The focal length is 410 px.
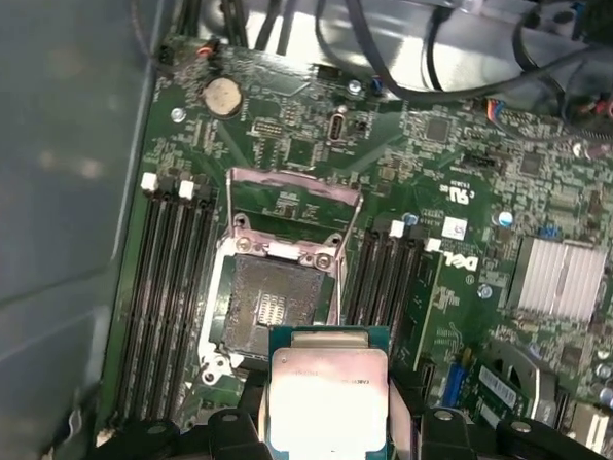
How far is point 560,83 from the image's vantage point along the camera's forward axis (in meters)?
0.231

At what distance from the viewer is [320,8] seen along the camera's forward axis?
0.241m

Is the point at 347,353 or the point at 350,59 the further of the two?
the point at 350,59

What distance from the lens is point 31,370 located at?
0.173 metres

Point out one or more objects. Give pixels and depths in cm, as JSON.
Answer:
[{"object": "cpu", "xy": [329, 402], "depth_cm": 14.8}, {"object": "motherboard", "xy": [471, 182], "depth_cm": 23.7}, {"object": "open socket", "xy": [277, 306], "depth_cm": 23.7}]

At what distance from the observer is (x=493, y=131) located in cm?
23.5

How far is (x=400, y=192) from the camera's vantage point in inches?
9.31

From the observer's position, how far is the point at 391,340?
24.3 cm

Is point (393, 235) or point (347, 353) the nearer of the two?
point (347, 353)

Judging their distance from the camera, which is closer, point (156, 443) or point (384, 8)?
point (156, 443)

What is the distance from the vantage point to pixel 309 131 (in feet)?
0.765

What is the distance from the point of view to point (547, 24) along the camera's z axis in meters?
0.245

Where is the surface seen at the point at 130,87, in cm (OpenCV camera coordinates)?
(-9.0, -7.3, 20.7)

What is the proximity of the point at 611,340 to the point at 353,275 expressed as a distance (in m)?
0.163

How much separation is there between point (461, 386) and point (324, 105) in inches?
7.02

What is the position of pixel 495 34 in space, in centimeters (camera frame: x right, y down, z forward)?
(11.4, -11.8, 24.4)

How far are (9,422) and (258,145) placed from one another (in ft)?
0.566

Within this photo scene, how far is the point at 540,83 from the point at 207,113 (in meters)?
0.197
